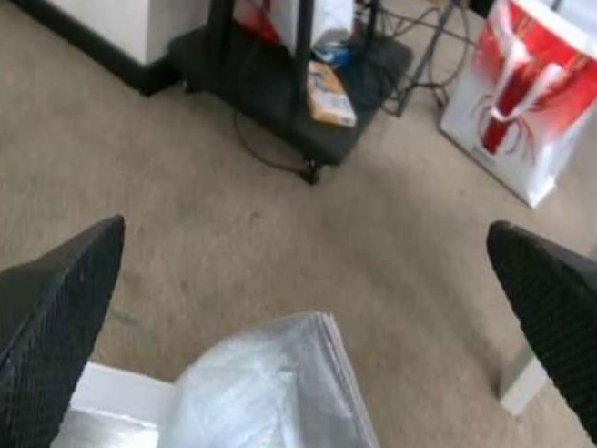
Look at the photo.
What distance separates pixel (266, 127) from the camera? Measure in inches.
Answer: 35.3 in from the camera.
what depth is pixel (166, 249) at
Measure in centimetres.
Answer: Maybe 67.8 cm.
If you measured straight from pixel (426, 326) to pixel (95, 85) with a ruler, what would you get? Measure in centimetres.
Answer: It comes to 74.0 cm.
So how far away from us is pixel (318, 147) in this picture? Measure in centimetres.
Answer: I'd say 86.2 cm.
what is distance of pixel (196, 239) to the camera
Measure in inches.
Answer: It's roughly 28.0 in from the lens.
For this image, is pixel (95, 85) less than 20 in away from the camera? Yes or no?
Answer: No
